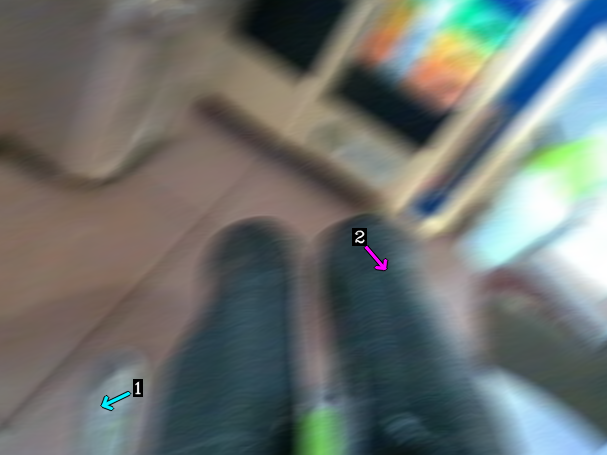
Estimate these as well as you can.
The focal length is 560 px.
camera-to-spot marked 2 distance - 82mm
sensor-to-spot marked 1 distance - 191mm
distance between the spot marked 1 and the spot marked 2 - 148mm
